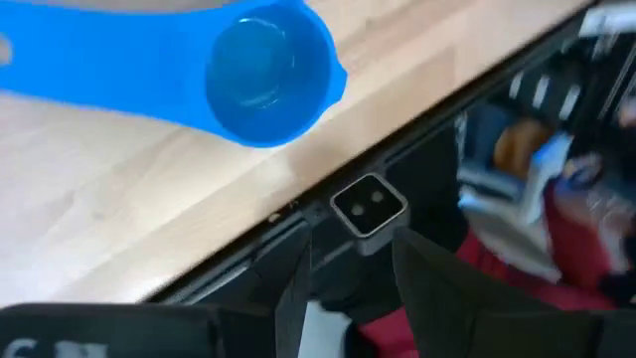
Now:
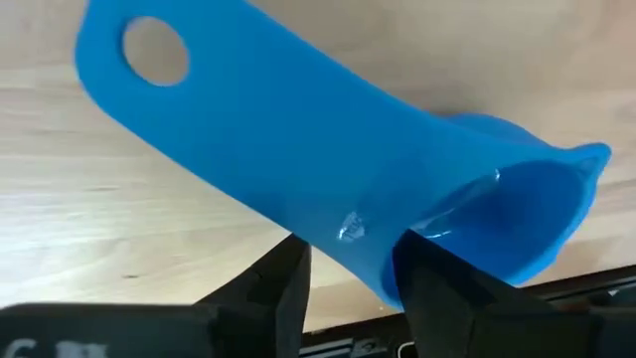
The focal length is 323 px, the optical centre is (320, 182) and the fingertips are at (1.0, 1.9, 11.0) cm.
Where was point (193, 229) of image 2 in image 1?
[114, 164]
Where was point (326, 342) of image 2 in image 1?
[281, 222]
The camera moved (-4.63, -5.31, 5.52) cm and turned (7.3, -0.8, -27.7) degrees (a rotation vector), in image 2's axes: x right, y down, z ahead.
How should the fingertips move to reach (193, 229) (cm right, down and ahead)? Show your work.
In image 1: (114, 164)
Lens distortion: small
With the camera's turn undone = (114, 164) rotated by (-7.3, 0.8, 27.7) degrees = (145, 113)
Parallax in y = 113 - 229 = -116 px
Pixels from centre = 113 - 182 = -69 px
Depth = (focal length * move down - pixels from centre * move ahead) / parallax = (323 * (-5.31) - (-69) * 5.52) / (-116) = (-1715.13 - (-380.88)) / (-116) = -1334.25 / (-116) = 11.5 cm
Right of the camera = (x - centre x) * depth / focal length = (193 - 320) * 11.5 / 323 = -4.5 cm
Down from the camera = (y - centre y) * depth / focal length = (229 - 182) * 11.5 / 323 = 1.7 cm
From the fingertips = (right, down, depth) - fingertips = (-4.5, 1.7, 11.5) - (1.0, 1.9, 11.0) = (-5.5, -0.2, 0.5) cm
Between the fingers? no
